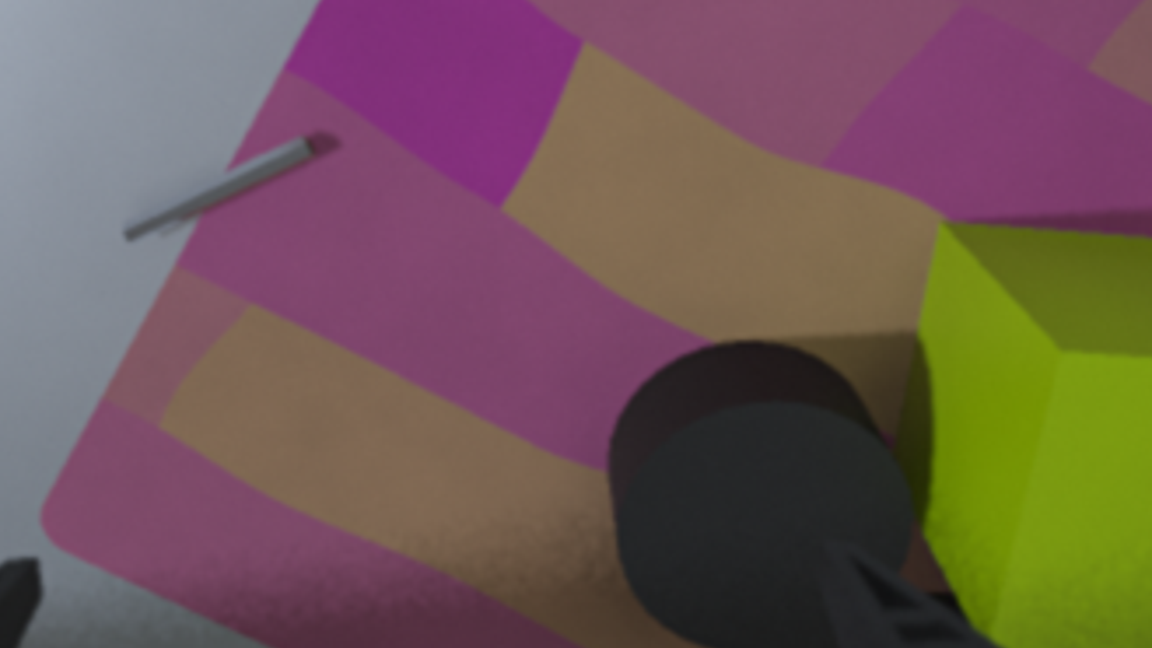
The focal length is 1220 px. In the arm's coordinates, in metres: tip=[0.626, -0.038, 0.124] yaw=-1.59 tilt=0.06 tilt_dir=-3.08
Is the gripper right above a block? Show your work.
Block: pixel (1139, 446)
Spot straight below the gripper: (473, 144)
Error right in the image ≈ 0.111 m
Error up in the image ≈ -0.037 m
Image right, in the arm's axes = (cos(yaw), sin(yaw)) = (cos(-1.59), sin(-1.59)) = (-0.019, -1.000)
Image up, in the arm's axes = (-sin(yaw), cos(yaw)) = (1.000, -0.019)
Move = error right × image right + error up × image up = 0.111 × (-0.019, -1.000) + (-0.037) × (1.000, -0.019) = (-0.039, -0.110) m
New position = tip + move = (0.626, -0.038) + (-0.039, -0.110) = (0.587, -0.148) m
Distance to move = √((-0.039)² + (-0.110)²) = 0.117 m
Lined up (within 0.02 m)? 0.117 ≥ 0.02, so no
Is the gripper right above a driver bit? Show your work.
Driver bit: pixel (218, 190)
Spot straight below the gripper: (473, 144)
Error right in the image ≈ -0.051 m
Error up in the image ≈ -0.007 m
Image right, in the arm's axes = (cos(yaw), sin(yaw)) = (cos(-1.59), sin(-1.59)) = (-0.019, -1.000)
Image up, in the arm's axes = (-sin(yaw), cos(yaw)) = (1.000, -0.019)
Move = error right × image right + error up × image up = -0.051 × (-0.019, -1.000) + (-0.007) × (1.000, -0.019) = (-0.006, 0.051) m
New position = tip + move = (0.626, -0.038) + (-0.006, 0.051) = (0.620, 0.013) m
Distance to move = √((-0.006)² + 0.051²) = 0.051 m
Lined up (within 0.02 m)? 0.051 ≥ 0.02, so no
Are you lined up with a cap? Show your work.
Cap: pixel (747, 495)
Spot straight below the gripper: (473, 144)
Error right in the image ≈ 0.052 m
Error up in the image ≈ -0.066 m
Image right, in the arm's axes = (cos(yaw), sin(yaw)) = (cos(-1.59), sin(-1.59)) = (-0.019, -1.000)
Image up, in the arm's axes = (-sin(yaw), cos(yaw)) = (1.000, -0.019)
Move = error right × image right + error up × image up = 0.052 × (-0.019, -1.000) + (-0.066) × (1.000, -0.019) = (-0.067, -0.051) m
New position = tip + move = (0.626, -0.038) + (-0.067, -0.051) = (0.559, -0.089) m
Distance to move = √((-0.067)² + (-0.051)²) = 0.084 m
Lined up (within 0.02 m)? 0.084 ≥ 0.02, so no
